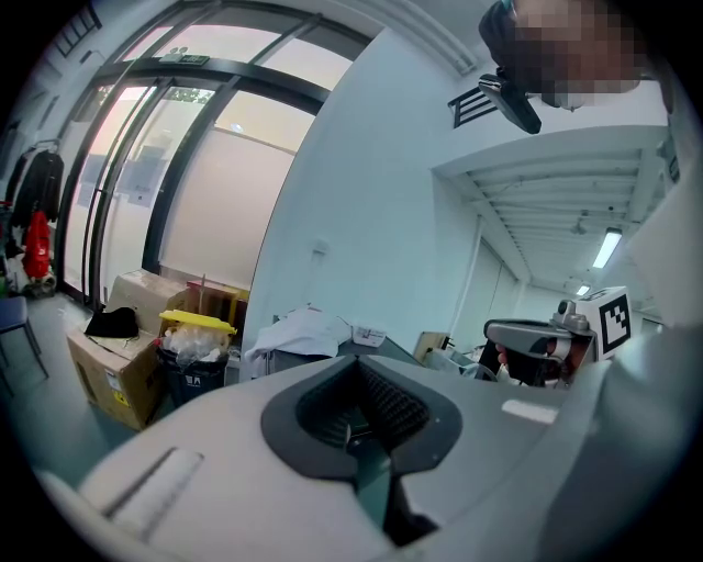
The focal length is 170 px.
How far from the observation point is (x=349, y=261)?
1.194 meters

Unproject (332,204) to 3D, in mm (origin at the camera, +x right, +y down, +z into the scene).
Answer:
(-142, -508, 1066)

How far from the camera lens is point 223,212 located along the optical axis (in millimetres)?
1033

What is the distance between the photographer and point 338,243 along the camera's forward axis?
3.725 feet

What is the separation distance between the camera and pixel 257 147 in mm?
1028

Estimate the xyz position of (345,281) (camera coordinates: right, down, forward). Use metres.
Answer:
(-0.057, 0.016, 1.206)

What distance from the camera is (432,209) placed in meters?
1.472

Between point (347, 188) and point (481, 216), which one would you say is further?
point (481, 216)

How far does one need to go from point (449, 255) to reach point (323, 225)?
1450 mm

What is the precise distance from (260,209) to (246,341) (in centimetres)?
99.2

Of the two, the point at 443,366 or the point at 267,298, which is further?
the point at 443,366

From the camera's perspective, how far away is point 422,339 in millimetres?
1724

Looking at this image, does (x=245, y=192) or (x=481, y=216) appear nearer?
(x=245, y=192)

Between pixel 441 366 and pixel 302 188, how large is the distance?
2094 mm

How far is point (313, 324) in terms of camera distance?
0.547m

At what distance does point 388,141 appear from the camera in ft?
3.740

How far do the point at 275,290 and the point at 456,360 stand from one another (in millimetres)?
2165

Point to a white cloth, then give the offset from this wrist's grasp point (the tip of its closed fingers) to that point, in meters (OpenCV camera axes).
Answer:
(309, 329), offset (-0.149, 0.109, 0.401)

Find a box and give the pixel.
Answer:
(110, 369)

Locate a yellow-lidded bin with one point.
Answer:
(194,340)
